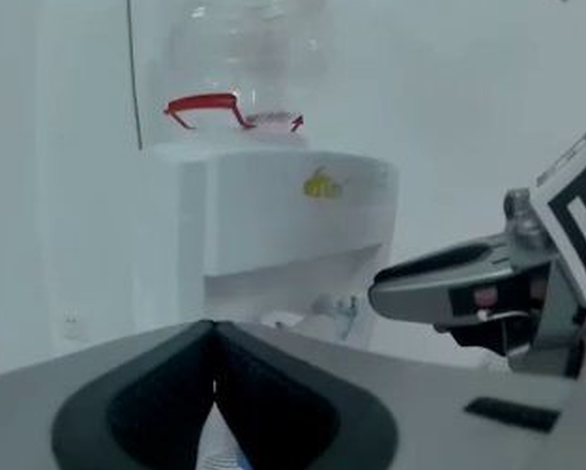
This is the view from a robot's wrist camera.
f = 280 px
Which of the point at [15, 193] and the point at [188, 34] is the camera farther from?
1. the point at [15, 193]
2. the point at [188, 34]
1. the point at [15, 193]
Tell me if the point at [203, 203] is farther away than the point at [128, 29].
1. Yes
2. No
2. No
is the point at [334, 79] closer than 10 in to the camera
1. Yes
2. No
2. No
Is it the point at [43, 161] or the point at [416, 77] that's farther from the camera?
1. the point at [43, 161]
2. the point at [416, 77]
2. the point at [416, 77]
